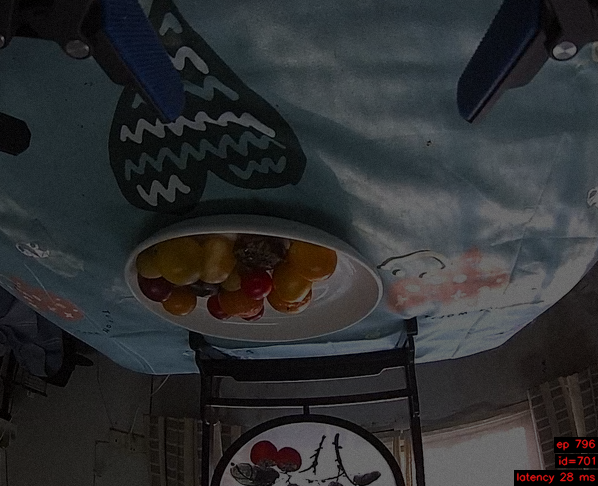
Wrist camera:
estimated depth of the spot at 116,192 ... 249 mm
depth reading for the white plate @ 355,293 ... 356 mm
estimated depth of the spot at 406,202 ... 258 mm
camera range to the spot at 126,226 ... 289 mm
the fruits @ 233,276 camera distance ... 304 mm
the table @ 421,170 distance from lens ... 228 mm
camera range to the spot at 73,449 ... 1023 mm
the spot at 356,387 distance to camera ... 1083 mm
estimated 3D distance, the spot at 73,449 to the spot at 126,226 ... 1434 mm
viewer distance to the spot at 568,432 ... 729 mm
